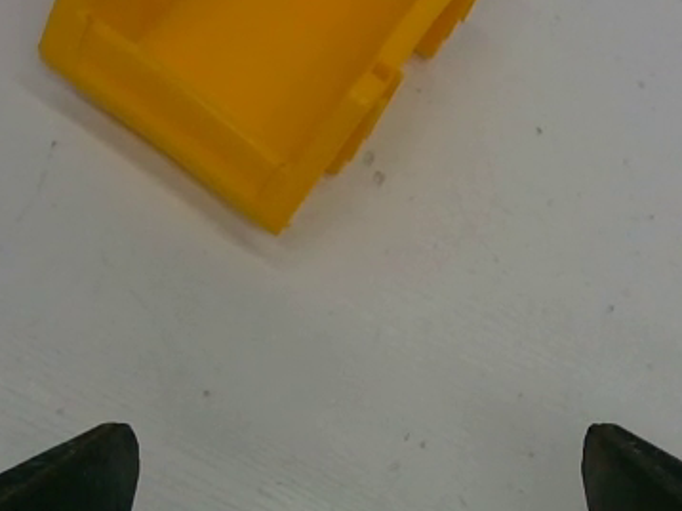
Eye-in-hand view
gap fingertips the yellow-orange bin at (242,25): 283mm
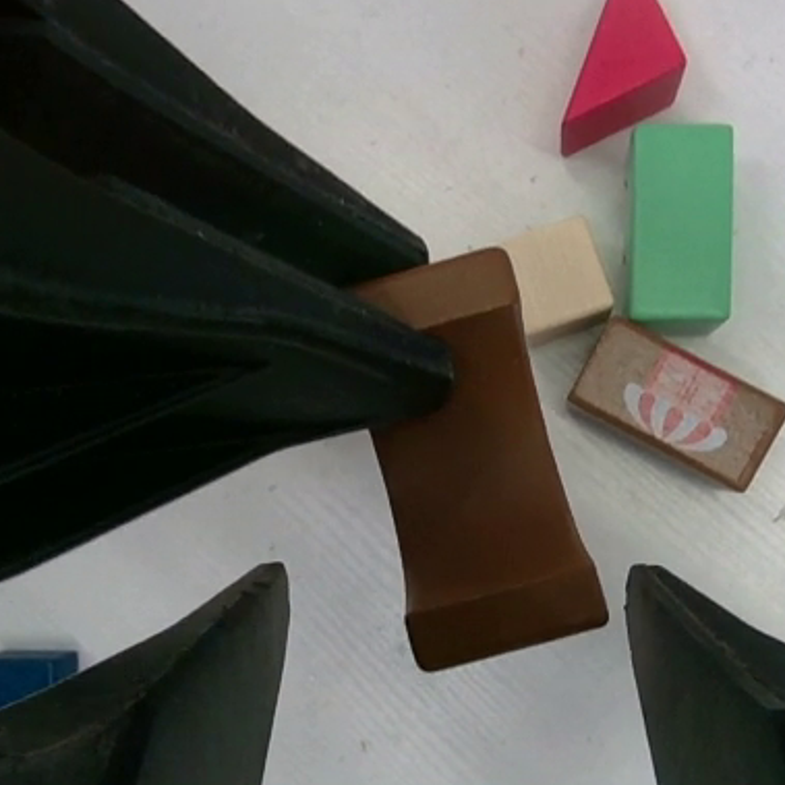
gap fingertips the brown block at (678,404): 113mm
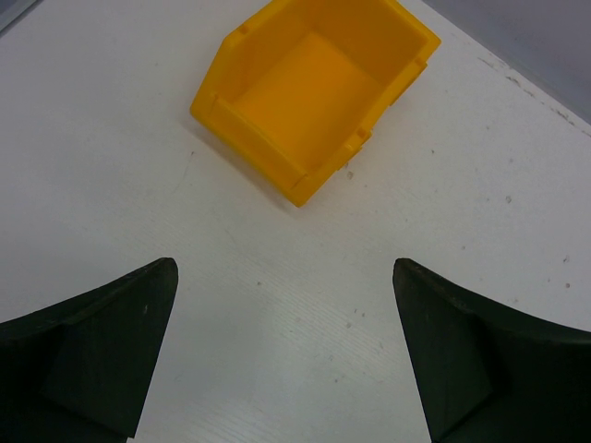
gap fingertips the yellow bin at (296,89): 249mm
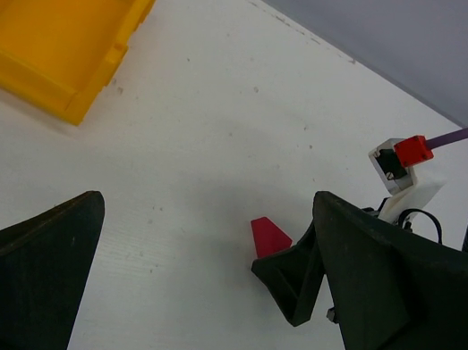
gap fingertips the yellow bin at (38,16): 301mm
